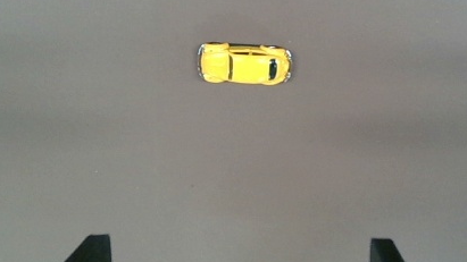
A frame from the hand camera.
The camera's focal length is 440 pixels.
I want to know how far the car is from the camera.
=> About 50.9 cm from the camera.
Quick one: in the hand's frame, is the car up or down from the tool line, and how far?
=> Shift 4.6 cm up to line up.
